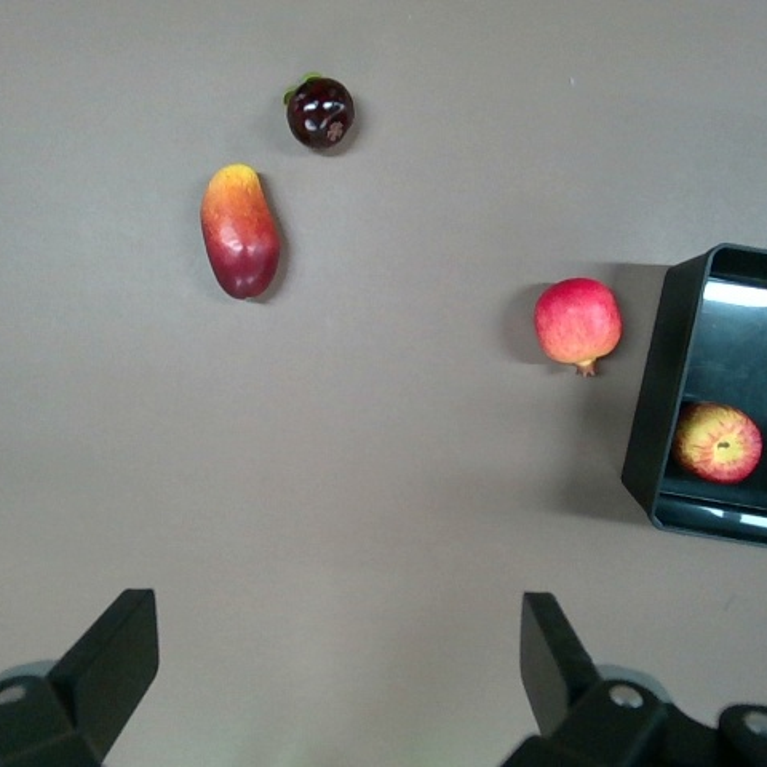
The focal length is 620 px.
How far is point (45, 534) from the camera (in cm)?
65.4
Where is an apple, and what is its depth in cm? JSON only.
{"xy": [718, 443], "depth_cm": 54.2}
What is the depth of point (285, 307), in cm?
61.1
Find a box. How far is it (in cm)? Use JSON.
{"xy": [761, 331], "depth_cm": 59.1}
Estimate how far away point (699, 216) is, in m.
0.580
